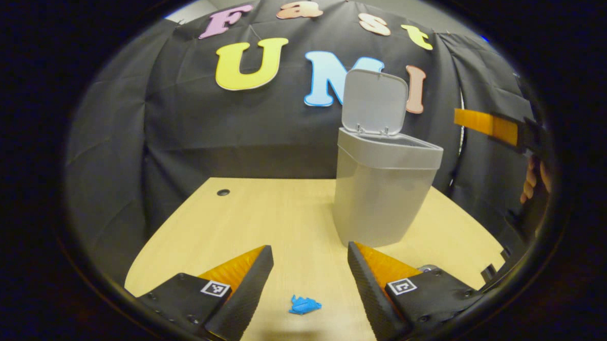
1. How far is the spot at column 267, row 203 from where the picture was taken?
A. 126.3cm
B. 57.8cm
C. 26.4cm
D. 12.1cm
B
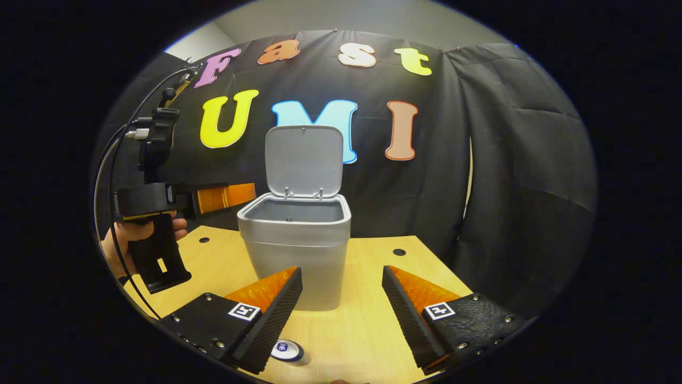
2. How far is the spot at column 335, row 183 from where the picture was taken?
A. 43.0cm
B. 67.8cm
A
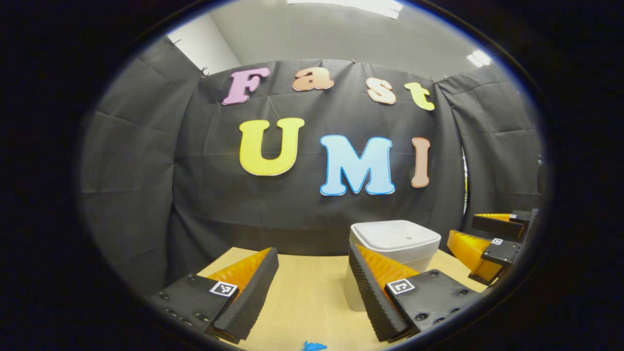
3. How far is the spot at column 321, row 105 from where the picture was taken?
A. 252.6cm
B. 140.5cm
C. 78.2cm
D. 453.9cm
C
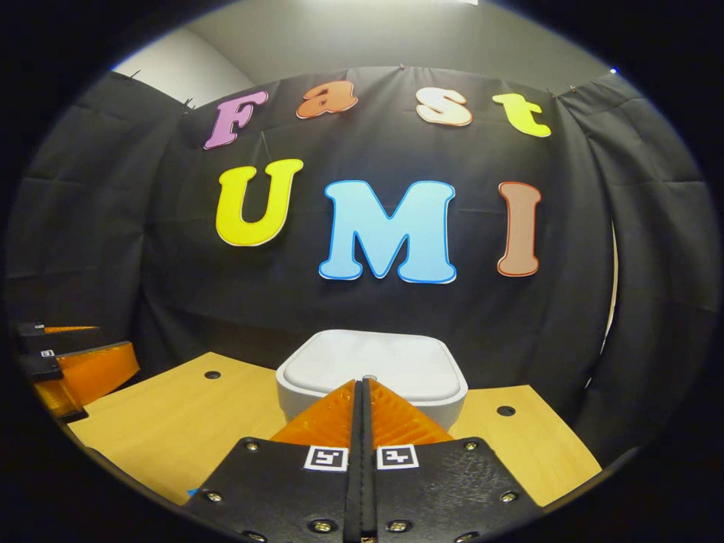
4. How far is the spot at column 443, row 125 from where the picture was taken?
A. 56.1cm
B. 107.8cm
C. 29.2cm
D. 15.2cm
A
